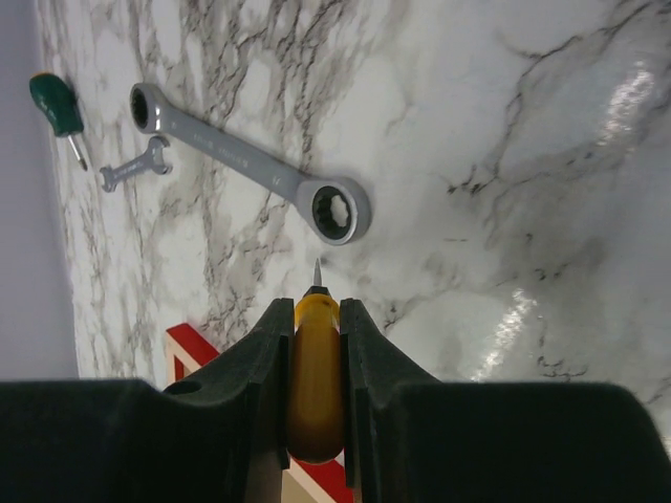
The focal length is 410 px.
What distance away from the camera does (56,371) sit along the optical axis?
0.711 meters

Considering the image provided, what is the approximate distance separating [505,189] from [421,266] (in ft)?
0.165

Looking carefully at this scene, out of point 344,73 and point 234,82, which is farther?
point 234,82

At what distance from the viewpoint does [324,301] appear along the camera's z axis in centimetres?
14.7

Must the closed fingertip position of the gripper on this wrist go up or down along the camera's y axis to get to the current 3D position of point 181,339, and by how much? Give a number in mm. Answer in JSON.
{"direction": "down", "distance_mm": 52}

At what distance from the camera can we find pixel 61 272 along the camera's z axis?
625mm

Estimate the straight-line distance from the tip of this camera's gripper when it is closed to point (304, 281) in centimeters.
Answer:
9.2

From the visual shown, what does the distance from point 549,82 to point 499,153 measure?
0.089 feet

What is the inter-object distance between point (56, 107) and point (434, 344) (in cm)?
43.2

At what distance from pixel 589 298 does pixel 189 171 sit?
26.2 cm

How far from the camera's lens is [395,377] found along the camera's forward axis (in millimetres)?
77

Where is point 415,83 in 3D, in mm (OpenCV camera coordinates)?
(31, -68, 164)

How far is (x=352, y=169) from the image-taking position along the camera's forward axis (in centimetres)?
19.6

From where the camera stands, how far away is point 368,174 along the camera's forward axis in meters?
0.190

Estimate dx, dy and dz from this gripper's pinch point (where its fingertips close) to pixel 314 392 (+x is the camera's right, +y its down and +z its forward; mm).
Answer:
(0, 15, -48)

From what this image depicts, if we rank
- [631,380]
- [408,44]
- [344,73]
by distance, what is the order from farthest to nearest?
[344,73] → [408,44] → [631,380]

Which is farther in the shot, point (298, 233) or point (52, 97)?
point (52, 97)

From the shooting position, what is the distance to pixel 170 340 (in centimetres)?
34.6

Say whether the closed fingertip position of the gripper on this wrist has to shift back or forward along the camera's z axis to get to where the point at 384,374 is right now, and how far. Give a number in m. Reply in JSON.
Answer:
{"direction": "back", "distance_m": 0.071}

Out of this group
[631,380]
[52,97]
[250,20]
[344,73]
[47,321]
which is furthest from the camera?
[47,321]

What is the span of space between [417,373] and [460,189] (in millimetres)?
101

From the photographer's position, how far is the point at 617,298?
0.134 m

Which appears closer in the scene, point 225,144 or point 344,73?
point 344,73

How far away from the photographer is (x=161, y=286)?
1.247ft

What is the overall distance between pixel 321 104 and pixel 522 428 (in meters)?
0.189

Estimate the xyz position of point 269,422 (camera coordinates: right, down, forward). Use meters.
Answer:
(-0.013, 0.033, 0.080)

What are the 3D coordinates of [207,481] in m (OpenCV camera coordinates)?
(-0.017, 0.029, 0.052)
